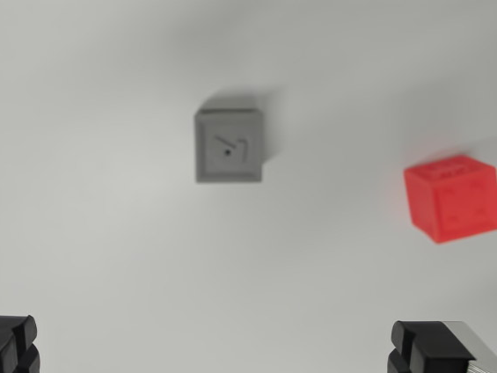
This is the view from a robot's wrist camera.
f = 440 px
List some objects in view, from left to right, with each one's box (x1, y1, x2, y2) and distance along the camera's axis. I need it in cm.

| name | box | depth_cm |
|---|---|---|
| gray cube | [195, 109, 264, 182] | 35.5 |
| red cube | [405, 156, 497, 243] | 36.7 |

